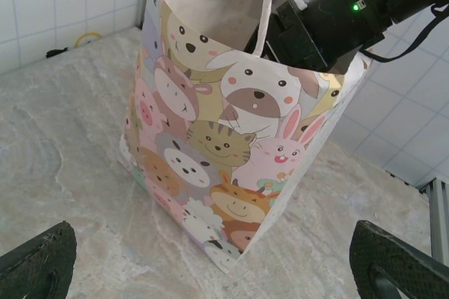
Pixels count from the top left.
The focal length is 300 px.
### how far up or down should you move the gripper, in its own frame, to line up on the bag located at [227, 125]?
down 0.021 m

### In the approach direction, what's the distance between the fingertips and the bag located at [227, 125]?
0.126 m

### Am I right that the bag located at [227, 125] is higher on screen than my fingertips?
yes

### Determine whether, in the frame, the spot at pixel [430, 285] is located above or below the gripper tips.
below

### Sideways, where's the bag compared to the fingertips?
right 0.012 m

